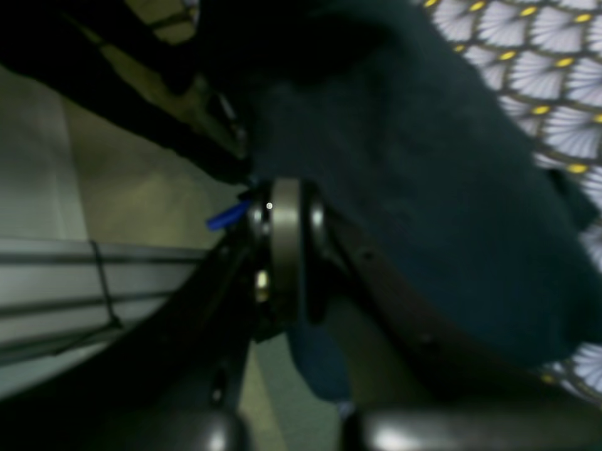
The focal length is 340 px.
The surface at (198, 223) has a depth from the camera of 1140 mm.
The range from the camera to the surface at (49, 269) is 200 mm.
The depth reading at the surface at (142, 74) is 1246 mm.
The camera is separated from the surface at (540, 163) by 180 mm.
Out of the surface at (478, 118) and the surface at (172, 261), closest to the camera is the surface at (478, 118).
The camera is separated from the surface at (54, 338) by 188 mm.
